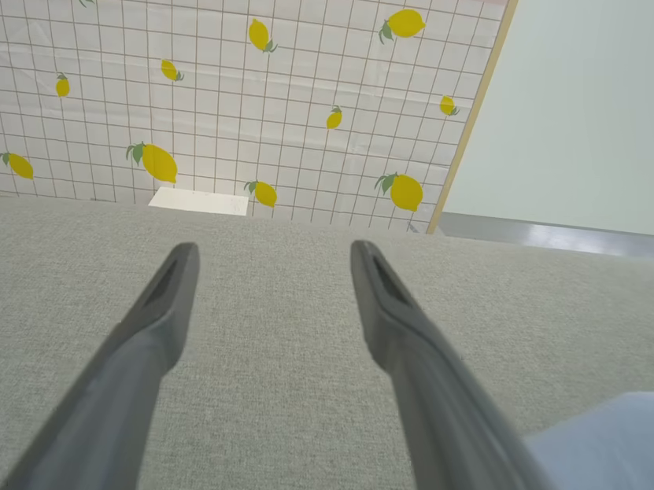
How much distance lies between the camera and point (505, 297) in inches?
14.03

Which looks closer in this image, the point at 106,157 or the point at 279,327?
the point at 279,327

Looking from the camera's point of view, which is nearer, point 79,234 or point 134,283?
point 134,283

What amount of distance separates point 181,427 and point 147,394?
146 mm

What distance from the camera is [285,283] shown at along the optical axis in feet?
1.019

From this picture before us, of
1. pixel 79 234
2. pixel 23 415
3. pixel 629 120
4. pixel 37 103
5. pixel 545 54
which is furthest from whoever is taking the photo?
pixel 629 120

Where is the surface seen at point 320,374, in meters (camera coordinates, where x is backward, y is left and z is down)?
(-0.240, 0.004, 0.079)

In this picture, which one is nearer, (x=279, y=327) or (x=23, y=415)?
(x=23, y=415)

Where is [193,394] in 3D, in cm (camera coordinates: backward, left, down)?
(-21.0, 7.5, 8.5)

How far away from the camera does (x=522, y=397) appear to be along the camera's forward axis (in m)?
0.261

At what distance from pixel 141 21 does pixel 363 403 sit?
79.7cm

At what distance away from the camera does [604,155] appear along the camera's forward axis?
3.816ft

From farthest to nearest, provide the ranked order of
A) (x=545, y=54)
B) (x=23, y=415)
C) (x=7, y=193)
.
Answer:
(x=545, y=54) > (x=7, y=193) > (x=23, y=415)

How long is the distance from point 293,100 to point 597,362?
0.692 m

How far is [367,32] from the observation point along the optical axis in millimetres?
758

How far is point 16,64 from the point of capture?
0.688 metres

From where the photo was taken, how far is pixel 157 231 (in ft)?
1.148

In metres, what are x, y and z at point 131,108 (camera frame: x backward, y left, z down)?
(-0.773, 0.426, -0.302)

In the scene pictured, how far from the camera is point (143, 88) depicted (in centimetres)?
75.2

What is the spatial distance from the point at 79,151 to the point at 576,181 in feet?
4.398

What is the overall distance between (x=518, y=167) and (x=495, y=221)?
6.85 inches

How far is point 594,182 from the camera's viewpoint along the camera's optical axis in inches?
47.59

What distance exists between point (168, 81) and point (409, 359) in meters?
0.845
